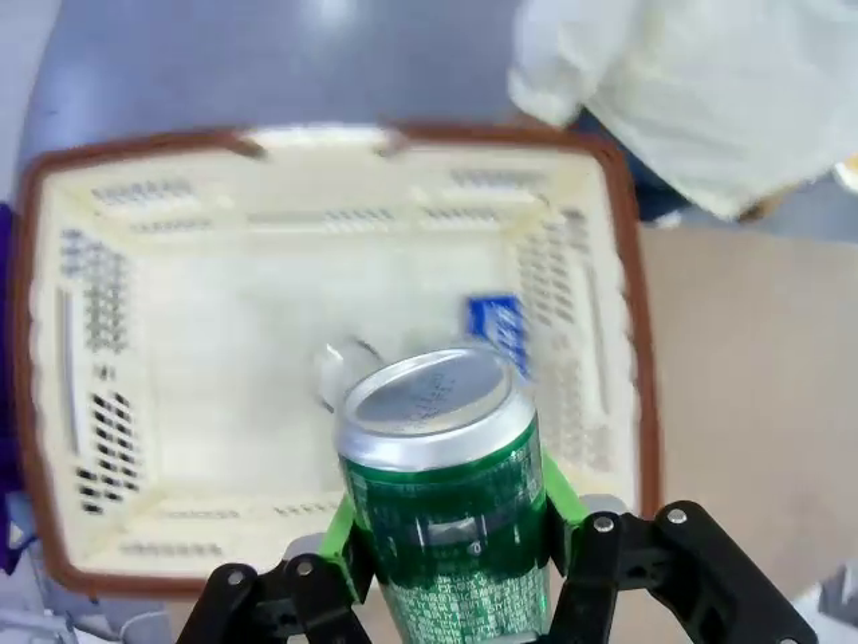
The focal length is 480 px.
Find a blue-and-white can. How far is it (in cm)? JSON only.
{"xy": [495, 329], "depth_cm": 42.8}
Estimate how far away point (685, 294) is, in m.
0.530
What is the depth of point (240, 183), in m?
0.288
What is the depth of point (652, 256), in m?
0.518
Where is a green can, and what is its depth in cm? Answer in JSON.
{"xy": [443, 503], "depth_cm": 10.2}
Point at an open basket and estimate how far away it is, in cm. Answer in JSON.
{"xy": [81, 337], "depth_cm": 26.8}
